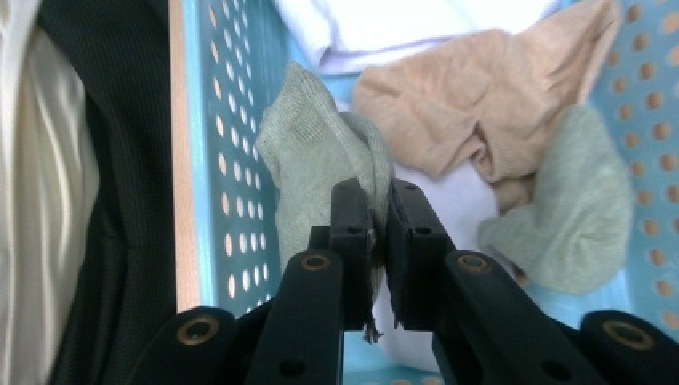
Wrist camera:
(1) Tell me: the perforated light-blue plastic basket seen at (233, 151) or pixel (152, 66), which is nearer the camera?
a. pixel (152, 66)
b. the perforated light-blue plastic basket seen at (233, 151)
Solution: b
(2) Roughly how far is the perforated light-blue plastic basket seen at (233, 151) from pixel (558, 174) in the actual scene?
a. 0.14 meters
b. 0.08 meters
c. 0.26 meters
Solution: a
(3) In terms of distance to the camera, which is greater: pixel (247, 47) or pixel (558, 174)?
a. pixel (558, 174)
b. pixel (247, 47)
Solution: b
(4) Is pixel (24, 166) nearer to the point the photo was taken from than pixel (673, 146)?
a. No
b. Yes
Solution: a
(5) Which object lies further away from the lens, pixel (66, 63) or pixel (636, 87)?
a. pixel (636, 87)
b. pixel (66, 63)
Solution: b
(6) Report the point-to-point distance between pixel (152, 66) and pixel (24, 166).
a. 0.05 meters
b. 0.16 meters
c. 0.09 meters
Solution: c
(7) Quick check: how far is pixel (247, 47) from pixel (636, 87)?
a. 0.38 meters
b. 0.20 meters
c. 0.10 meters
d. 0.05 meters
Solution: b
